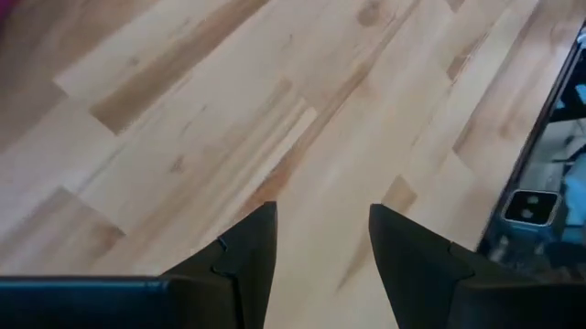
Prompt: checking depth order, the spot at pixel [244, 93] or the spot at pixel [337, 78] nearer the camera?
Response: spot at pixel [244, 93]

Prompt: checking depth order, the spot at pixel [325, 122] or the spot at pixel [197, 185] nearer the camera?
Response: spot at pixel [197, 185]

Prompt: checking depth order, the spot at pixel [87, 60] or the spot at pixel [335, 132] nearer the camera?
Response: spot at pixel [87, 60]

